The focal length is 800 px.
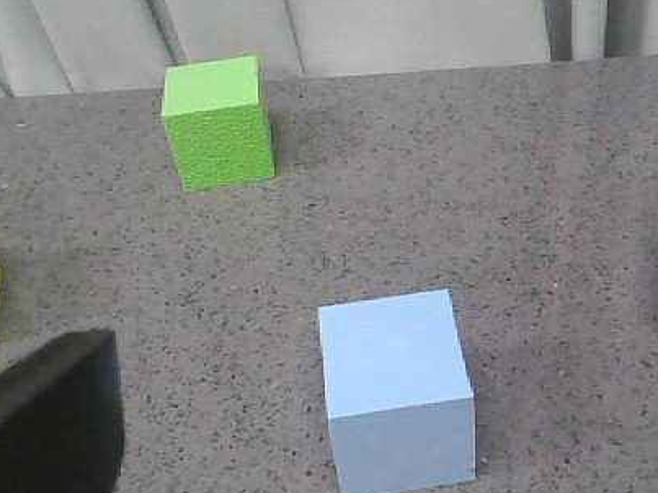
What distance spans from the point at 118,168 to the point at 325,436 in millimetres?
273

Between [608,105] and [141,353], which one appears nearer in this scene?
[141,353]

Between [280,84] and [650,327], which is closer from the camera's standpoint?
[650,327]

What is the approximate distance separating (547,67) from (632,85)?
2.63 inches

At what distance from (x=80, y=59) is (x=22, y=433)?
0.598 meters

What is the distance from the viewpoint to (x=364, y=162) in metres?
0.541

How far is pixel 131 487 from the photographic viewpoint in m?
0.381

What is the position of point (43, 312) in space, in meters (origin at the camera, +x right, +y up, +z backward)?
(-0.159, -0.036, -0.473)

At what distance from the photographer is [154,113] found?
618 mm

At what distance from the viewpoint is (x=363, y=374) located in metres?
0.332

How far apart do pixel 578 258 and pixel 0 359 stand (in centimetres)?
31.9

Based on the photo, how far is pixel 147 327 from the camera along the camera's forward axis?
453 mm

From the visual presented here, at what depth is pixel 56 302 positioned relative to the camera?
477mm

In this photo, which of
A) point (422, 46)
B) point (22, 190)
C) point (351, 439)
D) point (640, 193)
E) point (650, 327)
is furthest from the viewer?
point (422, 46)

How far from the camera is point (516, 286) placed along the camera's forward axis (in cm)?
43.8

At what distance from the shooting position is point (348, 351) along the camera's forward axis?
34.2 centimetres

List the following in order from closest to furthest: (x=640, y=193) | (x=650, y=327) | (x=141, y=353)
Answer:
(x=650, y=327)
(x=141, y=353)
(x=640, y=193)

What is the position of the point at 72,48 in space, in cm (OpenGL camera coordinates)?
(-19.4, 15.1, -62.4)

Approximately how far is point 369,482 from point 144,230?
0.238m

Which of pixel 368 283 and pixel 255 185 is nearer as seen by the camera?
pixel 368 283

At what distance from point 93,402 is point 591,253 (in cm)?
39.8

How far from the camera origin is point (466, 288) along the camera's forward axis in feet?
1.452

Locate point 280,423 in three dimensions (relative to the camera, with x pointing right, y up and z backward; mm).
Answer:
(-23, -84, -395)
